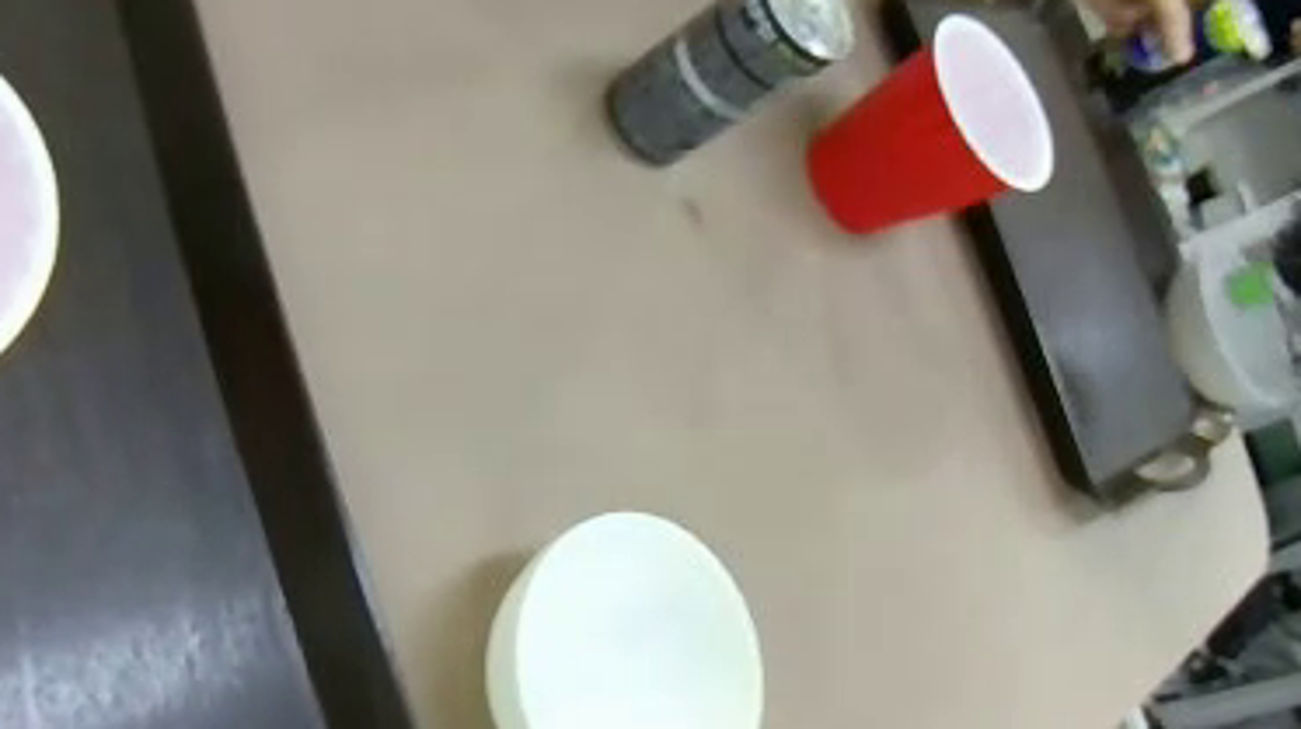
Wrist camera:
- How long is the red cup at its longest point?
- Looks like 13.1 cm.
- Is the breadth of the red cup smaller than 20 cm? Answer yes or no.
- yes
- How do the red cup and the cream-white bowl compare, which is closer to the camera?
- The closer one is the cream-white bowl.
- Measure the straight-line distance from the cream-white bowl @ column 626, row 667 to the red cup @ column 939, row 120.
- roughly 31.5 cm
